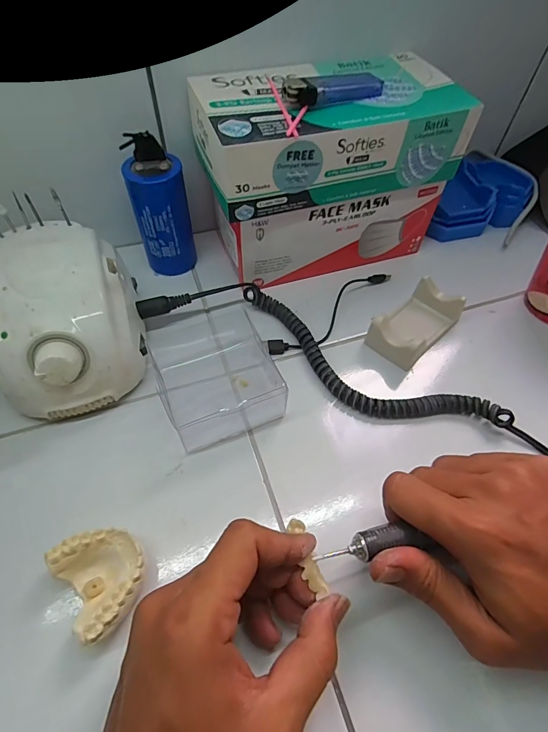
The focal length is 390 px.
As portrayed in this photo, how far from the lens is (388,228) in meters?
0.380

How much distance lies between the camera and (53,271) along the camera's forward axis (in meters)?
0.280

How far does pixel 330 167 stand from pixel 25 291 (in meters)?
0.238

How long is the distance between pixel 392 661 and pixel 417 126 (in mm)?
358

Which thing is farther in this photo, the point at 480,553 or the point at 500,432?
the point at 500,432

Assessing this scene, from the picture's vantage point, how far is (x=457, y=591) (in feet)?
0.667

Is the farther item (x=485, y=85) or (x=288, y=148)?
(x=485, y=85)

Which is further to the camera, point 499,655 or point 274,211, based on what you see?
point 274,211

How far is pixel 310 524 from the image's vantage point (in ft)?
0.868

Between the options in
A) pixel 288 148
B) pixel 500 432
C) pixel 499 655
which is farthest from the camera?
pixel 500 432

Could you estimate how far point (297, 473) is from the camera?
11.25 inches

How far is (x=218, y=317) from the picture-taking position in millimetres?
367

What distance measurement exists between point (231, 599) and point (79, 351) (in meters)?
0.189

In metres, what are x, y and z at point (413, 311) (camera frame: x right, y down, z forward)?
(0.132, -0.051, 0.369)

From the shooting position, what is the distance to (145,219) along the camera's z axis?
34.6cm

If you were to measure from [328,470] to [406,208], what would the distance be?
0.832 feet

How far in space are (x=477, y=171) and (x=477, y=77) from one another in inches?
4.95

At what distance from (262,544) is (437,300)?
275mm

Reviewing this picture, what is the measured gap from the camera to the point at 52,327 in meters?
0.264

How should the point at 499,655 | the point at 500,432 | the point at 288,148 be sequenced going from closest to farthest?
the point at 499,655
the point at 288,148
the point at 500,432

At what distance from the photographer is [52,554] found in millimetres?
227

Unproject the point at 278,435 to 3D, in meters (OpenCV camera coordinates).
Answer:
(0.003, 0.054, 0.302)

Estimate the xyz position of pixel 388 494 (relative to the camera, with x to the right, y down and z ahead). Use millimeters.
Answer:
(68, 77, 233)
